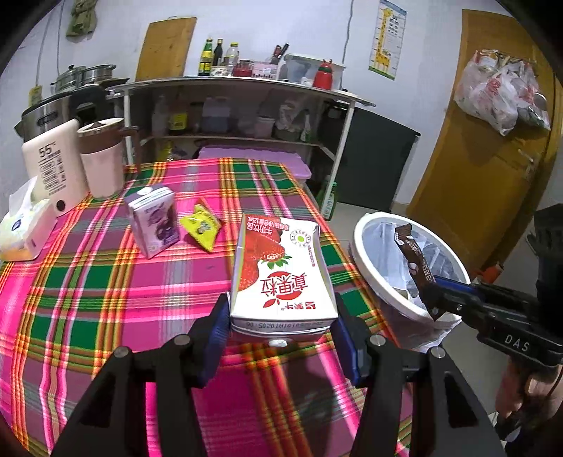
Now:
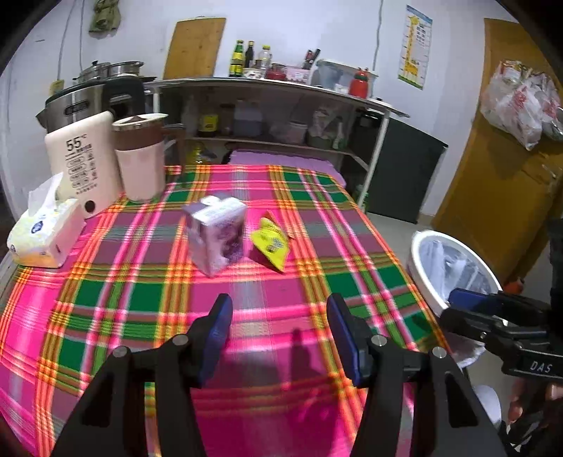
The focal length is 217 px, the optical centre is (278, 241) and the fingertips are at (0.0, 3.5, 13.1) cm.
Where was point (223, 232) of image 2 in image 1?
[153, 217]
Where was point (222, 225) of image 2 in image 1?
[151, 210]
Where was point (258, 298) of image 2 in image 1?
[185, 275]
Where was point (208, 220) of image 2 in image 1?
[139, 207]
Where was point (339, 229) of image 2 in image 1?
[277, 212]
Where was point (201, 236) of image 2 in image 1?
[136, 221]
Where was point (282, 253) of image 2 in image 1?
[210, 235]
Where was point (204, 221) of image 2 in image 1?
[136, 208]
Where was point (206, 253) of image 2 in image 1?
[142, 236]
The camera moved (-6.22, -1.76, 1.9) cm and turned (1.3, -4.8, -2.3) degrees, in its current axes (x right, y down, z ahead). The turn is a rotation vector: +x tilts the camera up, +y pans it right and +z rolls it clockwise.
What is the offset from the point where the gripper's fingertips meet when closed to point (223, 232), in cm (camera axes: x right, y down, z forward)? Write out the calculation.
In image 1: (153, 217)
Lens distortion: too large to triangulate
Estimated depth ≈ 19.3 cm
Right of the camera = (x - centre x) × depth / focal length = (223 - 278) × 19.3 / 217 = -4.9 cm
Down from the camera = (y - centre y) × depth / focal length = (232 - 241) × 19.3 / 217 = -0.8 cm
Offset = (right, down, depth) - fingertips = (-4.9, -0.8, 19.3) - (0.0, 3.5, 13.1) = (-4.9, -4.3, 6.2) cm
Between the fingers? no
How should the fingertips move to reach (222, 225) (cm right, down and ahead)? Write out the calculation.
In image 1: (151, 210)
Lens distortion: too large to triangulate
Estimated depth ≈ 18.7 cm
Right of the camera = (x - centre x) × depth / focal length = (222 - 278) × 18.7 / 217 = -4.8 cm
Down from the camera = (y - centre y) × depth / focal length = (225 - 241) × 18.7 / 217 = -1.4 cm
Offset = (right, down, depth) - fingertips = (-4.8, -1.4, 18.7) - (0.0, 3.5, 13.1) = (-4.8, -4.9, 5.6) cm
Between the fingers? no
